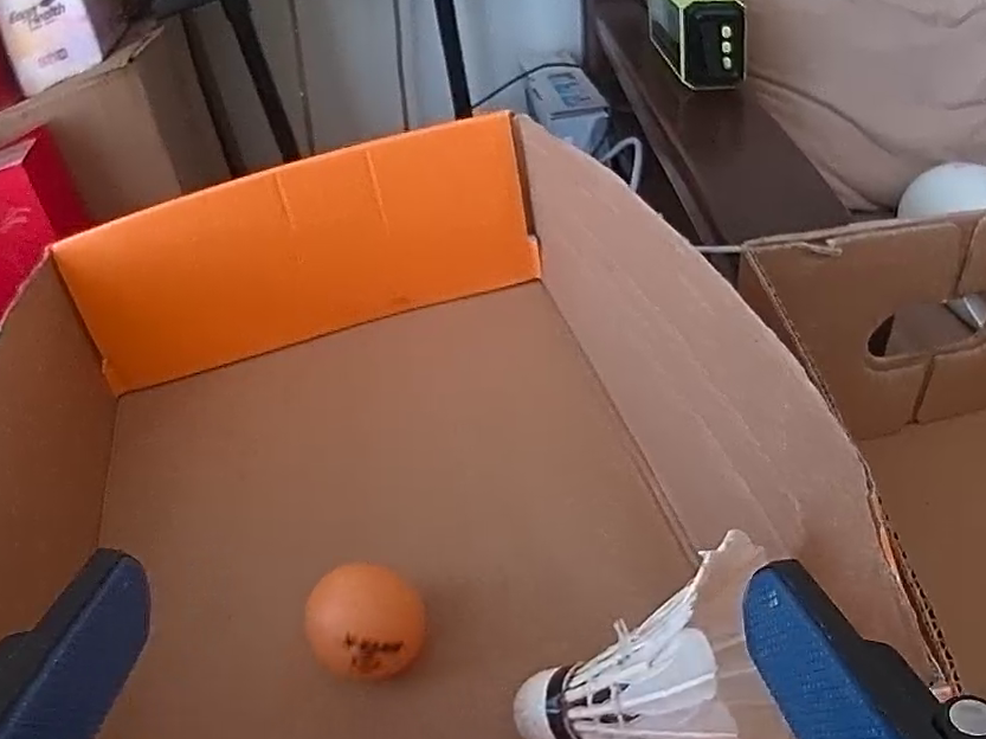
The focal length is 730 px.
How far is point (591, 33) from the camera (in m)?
0.911
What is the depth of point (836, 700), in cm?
7.4
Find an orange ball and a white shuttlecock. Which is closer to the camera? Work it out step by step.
Orange ball: at (362, 610), depth ≈ 21.2 cm
White shuttlecock: at (678, 691), depth ≈ 14.4 cm
Compare the depths: 14.4 < 21.2
Closer to the camera: white shuttlecock
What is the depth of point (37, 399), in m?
0.276
